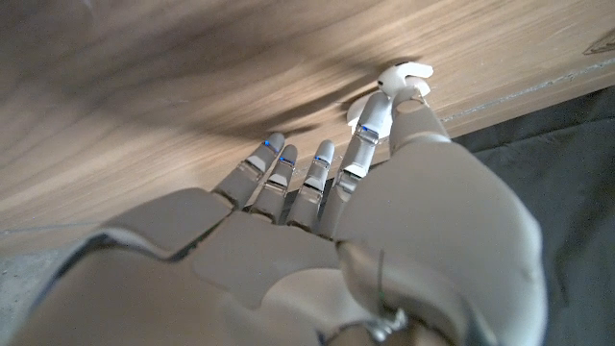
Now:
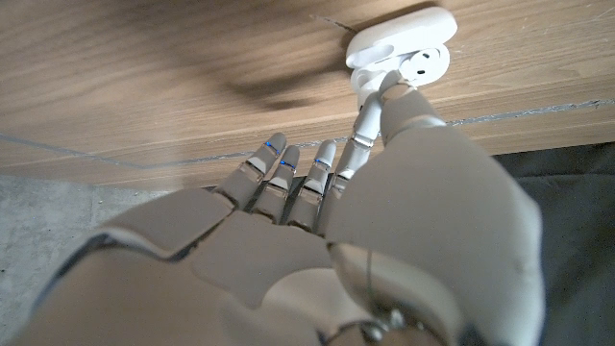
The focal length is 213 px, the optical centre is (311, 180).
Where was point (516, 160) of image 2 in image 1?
[512, 124]
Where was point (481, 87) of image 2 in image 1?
[461, 97]
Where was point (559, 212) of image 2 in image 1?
[562, 166]
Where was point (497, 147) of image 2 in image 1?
[491, 120]
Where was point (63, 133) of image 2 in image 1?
[125, 213]
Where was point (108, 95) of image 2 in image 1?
[164, 184]
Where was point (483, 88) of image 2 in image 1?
[463, 97]
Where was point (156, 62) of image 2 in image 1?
[204, 158]
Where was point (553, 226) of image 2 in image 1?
[558, 180]
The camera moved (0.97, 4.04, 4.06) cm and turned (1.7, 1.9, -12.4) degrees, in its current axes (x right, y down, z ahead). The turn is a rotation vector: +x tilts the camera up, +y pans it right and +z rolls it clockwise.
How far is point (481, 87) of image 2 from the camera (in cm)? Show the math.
Match in image 1: (461, 97)
Lens distortion: small, but non-square pixels can throw off triangulation
Depth by eye: about 20.2 cm
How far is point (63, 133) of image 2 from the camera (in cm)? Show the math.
Match in image 1: (125, 213)
Lens distortion: small
Without the rotation = (125, 213) rotated by (-1.7, -1.9, 12.4) degrees = (108, 178)
Parallax in x = 108 - 63 = 45 px
Pixels from centre = 108 - 311 = -203 px
Depth = (focal length * move right - pixels from centre * move ahead) / parallax = (213 * 0.97 - (-203) * 4.06) / 45 = (206.61 - (-824.18)) / 45 = 1030.79 / 45 = 22.9 cm
